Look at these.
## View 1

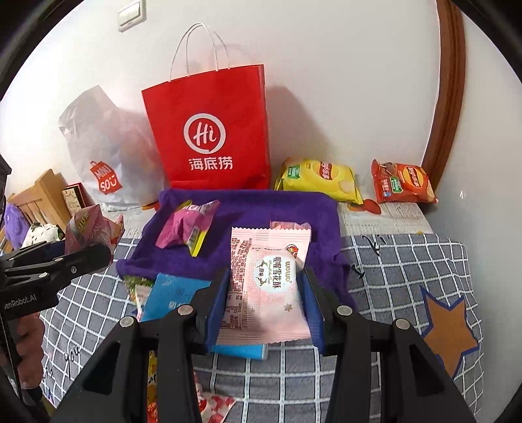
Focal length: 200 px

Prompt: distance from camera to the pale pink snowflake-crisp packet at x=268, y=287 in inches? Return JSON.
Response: {"value_in": 4.0}

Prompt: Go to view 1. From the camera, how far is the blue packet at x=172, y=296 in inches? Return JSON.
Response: {"value_in": 8.4}

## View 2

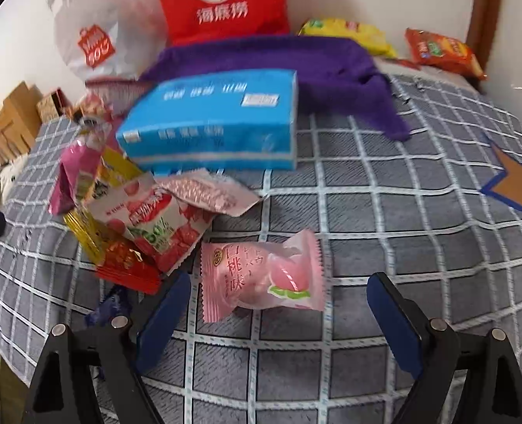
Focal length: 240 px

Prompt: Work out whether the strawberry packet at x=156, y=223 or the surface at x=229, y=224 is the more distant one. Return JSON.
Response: {"value": "surface at x=229, y=224"}

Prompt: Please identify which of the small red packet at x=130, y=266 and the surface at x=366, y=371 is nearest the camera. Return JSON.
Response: {"value": "surface at x=366, y=371"}

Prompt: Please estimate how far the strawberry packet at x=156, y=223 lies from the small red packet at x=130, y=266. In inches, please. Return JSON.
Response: {"value_in": 1.4}

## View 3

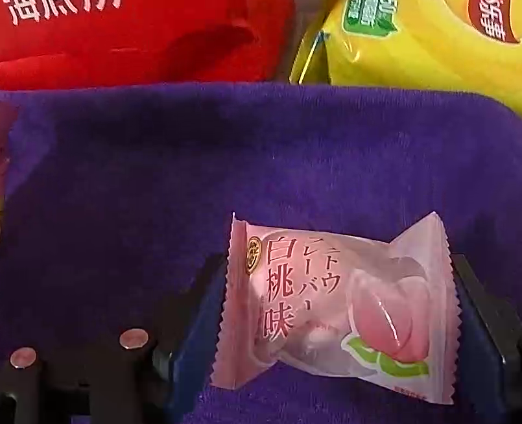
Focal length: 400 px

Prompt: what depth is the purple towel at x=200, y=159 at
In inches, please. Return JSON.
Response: {"value_in": 7.8}

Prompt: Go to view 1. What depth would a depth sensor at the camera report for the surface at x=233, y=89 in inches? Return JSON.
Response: {"value_in": 10.7}

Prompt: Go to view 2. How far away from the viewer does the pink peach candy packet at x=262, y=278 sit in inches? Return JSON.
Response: {"value_in": 5.0}

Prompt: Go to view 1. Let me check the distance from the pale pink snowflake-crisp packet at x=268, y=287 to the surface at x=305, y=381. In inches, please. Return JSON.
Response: {"value_in": 7.3}

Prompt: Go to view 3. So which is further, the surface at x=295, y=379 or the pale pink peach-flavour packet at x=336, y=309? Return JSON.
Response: {"value": "surface at x=295, y=379"}

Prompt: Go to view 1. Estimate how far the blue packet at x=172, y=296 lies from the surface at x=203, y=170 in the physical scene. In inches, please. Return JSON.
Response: {"value_in": 10.5}

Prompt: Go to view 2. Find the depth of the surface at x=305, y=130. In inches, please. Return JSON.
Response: {"value_in": 8.9}

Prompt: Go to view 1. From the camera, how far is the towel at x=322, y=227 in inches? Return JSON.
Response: {"value_in": 13.1}

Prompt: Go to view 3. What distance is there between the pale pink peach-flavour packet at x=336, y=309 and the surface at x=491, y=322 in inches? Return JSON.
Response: {"value_in": 1.5}

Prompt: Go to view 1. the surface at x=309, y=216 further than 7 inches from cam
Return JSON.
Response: {"value": true}

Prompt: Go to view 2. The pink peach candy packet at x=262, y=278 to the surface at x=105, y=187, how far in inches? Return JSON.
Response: {"value_in": 4.8}

